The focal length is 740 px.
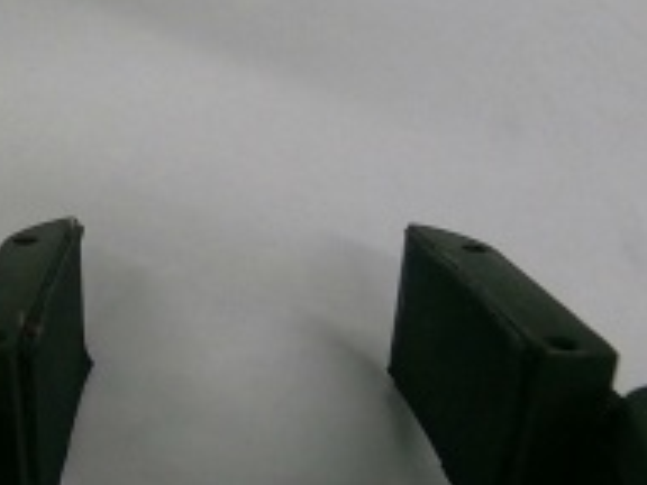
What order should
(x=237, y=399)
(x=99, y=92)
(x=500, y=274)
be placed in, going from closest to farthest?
(x=500, y=274) → (x=237, y=399) → (x=99, y=92)

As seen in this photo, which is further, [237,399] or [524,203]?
[524,203]

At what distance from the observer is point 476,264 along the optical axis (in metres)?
0.083

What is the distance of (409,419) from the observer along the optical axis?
111 mm

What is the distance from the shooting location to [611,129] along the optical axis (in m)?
0.155

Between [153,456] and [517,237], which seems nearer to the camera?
[153,456]

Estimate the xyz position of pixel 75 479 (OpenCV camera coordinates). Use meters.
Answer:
(-0.033, 0.032, 0.093)

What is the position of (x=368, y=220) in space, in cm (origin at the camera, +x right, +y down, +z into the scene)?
(0.7, -0.4, 12.9)

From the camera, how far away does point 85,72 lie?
0.430ft

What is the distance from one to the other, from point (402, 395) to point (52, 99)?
0.078 metres

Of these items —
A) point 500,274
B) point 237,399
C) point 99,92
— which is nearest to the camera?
point 500,274

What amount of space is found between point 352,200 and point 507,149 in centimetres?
3.4

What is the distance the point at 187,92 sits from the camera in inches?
5.29

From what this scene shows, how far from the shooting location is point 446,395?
8.4 cm

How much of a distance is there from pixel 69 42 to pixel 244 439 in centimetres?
8.2

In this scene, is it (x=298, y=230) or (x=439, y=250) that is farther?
(x=298, y=230)

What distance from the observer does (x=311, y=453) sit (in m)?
0.105

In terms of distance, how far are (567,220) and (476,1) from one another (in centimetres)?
5.6

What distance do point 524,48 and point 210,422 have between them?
105 mm

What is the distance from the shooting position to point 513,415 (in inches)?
2.76

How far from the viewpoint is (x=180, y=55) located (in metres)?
0.139

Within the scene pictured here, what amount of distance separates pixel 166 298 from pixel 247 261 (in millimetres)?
15

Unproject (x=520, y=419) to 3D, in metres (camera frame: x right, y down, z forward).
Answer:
(0.017, 0.016, 0.070)
